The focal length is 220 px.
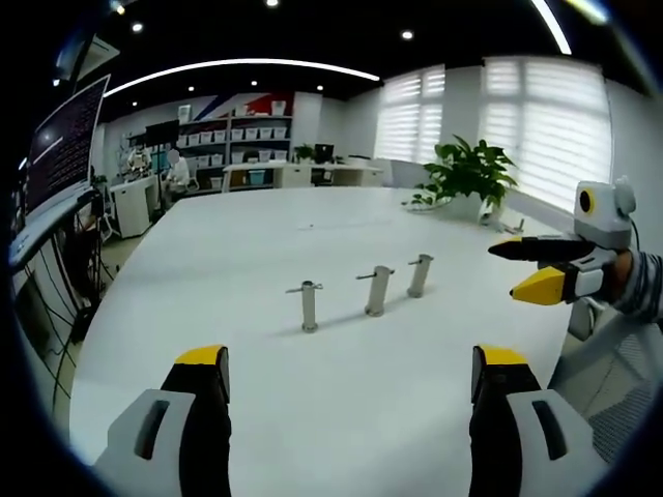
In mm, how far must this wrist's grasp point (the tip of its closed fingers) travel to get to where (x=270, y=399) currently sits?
109

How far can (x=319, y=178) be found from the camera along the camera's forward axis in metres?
4.049

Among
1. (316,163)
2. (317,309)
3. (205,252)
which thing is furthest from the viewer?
(316,163)

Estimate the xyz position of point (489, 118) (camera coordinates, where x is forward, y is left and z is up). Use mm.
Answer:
(1878, -1778, 1659)

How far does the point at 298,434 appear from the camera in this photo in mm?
130

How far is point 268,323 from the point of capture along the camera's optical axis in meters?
0.246

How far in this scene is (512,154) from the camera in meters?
1.758

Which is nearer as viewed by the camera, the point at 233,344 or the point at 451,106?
the point at 233,344

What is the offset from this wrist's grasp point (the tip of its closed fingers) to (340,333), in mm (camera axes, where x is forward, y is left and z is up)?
(129, 9, -35)

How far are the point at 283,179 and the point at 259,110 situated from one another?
10.379ft

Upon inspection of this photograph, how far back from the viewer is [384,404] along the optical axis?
16.3cm

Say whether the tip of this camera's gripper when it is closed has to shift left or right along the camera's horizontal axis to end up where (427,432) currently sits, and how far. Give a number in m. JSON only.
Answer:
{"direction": "right", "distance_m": 0.068}

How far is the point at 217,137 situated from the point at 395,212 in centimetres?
508.3

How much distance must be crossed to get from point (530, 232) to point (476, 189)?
48.4cm

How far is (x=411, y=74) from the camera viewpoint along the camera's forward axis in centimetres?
286.3

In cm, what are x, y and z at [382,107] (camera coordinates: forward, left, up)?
(378.3, -78.9, 303.8)

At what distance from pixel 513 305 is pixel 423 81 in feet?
13.052

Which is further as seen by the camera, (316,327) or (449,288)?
(449,288)

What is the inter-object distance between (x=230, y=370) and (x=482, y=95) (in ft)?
10.822

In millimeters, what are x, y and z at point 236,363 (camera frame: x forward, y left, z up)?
(185, 111, -113)

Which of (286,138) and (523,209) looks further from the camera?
(286,138)

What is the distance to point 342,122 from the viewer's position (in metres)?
5.092

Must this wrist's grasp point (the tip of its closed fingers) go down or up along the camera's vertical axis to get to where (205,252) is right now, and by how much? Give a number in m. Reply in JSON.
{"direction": "up", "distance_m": 0.061}

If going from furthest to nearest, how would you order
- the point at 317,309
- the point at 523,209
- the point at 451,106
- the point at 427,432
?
the point at 451,106
the point at 523,209
the point at 317,309
the point at 427,432

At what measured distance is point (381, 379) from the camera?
7.46 inches

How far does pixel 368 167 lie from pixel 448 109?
1603 mm

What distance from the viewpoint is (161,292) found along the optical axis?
0.255m
